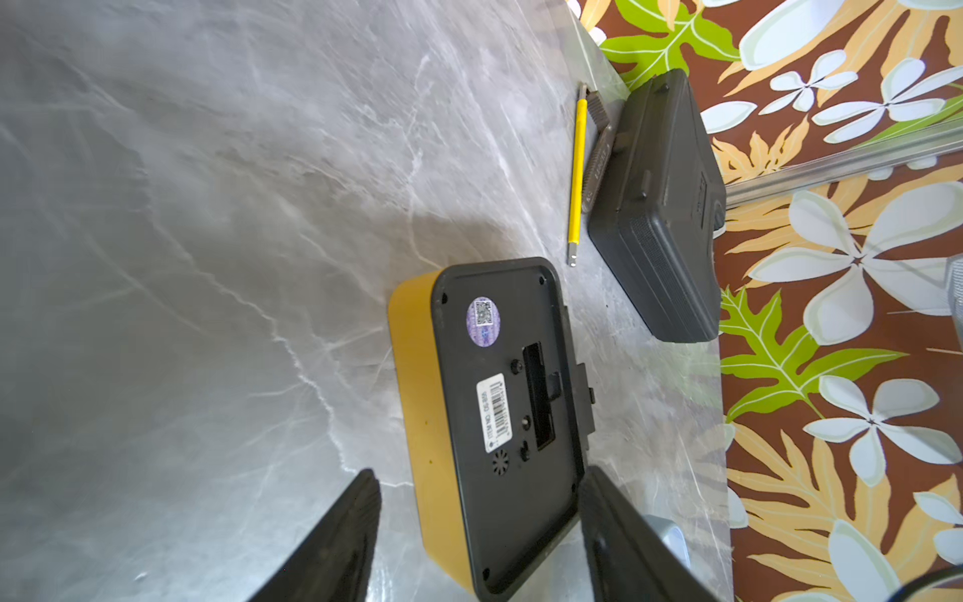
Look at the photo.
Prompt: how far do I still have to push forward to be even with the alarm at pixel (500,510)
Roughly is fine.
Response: Roughly 4 cm

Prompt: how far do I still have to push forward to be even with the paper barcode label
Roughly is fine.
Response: Roughly 6 cm

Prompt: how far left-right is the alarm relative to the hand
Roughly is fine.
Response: 1 cm to the right

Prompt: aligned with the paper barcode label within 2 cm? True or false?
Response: False

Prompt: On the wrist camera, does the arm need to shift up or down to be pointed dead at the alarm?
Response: Down

